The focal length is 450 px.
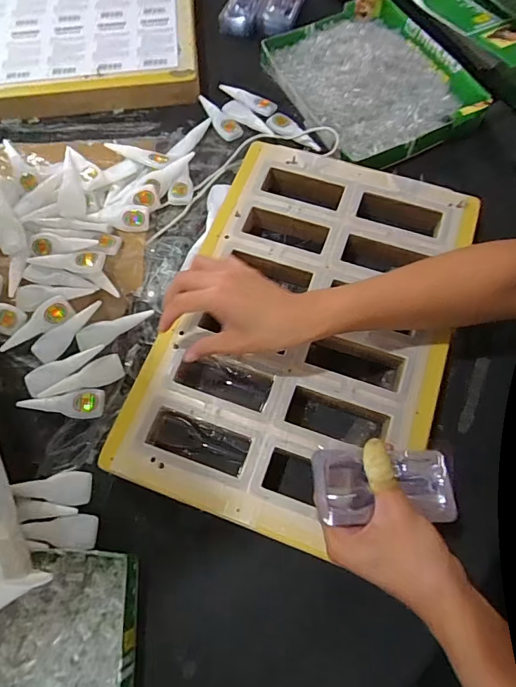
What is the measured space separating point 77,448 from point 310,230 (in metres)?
0.341

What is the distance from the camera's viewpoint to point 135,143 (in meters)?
0.604

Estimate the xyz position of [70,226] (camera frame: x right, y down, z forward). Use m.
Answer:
(-0.215, -0.135, 0.519)

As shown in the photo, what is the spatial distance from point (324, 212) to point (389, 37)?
33.2 cm

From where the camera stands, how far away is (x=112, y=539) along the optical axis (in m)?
0.416

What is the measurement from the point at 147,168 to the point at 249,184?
0.446 ft

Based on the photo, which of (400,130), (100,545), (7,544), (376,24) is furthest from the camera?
(376,24)

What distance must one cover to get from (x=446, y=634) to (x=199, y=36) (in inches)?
30.67

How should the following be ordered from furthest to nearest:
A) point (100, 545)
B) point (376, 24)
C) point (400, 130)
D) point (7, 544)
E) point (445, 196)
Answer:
point (376, 24), point (400, 130), point (445, 196), point (100, 545), point (7, 544)

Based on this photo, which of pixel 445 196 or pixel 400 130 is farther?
pixel 400 130

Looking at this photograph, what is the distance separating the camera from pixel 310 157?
54.0 cm

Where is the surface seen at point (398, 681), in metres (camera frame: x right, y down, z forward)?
(0.122, 0.294, 0.393)

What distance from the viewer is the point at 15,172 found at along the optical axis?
55.9cm

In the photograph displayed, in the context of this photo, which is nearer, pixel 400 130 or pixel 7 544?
pixel 7 544

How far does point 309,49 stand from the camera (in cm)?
64.1

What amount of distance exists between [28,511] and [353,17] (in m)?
0.754

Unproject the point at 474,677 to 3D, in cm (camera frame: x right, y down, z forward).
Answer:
(13.3, 20.5, 27.7)

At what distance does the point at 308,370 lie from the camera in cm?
43.9

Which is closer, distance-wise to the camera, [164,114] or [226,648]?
[226,648]

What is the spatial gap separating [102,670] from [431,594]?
0.892 feet

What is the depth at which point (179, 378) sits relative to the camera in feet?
1.440

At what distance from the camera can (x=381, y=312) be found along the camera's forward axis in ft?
1.266

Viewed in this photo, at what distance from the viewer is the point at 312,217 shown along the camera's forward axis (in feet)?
1.673
